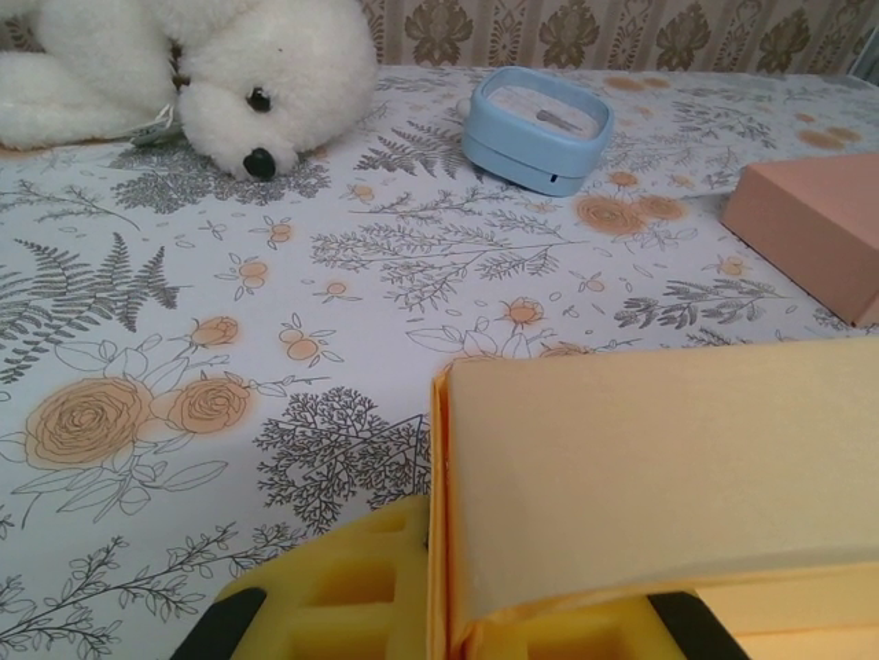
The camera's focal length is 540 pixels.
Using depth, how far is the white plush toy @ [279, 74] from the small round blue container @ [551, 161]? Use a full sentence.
The straight-line distance between the white plush toy @ [279, 74] and the small round blue container @ [551, 161] is 16.2 cm.
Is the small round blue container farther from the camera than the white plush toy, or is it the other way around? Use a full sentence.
Comparing the small round blue container with the white plush toy, the object at greater depth is the small round blue container.
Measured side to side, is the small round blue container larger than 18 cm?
no
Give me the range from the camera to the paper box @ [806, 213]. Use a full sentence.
The camera sees the paper box @ [806, 213] at a depth of 28.7 cm.
